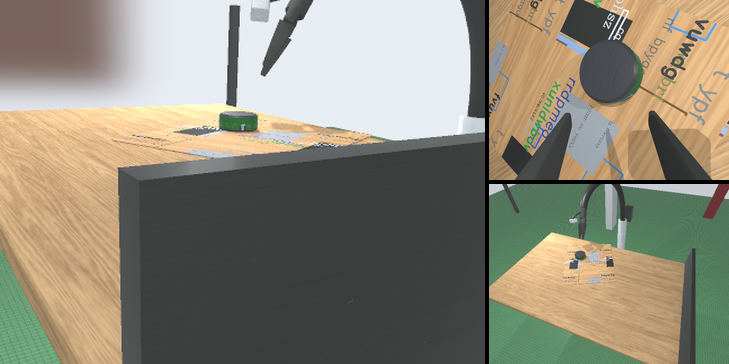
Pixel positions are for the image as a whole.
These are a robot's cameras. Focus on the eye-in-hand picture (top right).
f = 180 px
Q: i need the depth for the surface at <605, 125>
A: The distance from the camera to the surface at <605, 125> is 26.5 cm.
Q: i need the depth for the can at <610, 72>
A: The distance from the camera to the can at <610, 72> is 22.8 cm.
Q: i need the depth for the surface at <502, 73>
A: The distance from the camera to the surface at <502, 73> is 36.6 cm.
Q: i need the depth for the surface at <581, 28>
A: The distance from the camera to the surface at <581, 28> is 29.2 cm.
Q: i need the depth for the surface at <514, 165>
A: The distance from the camera to the surface at <514, 165> is 33.8 cm.
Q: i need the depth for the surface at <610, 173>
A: The distance from the camera to the surface at <610, 173> is 25.9 cm.
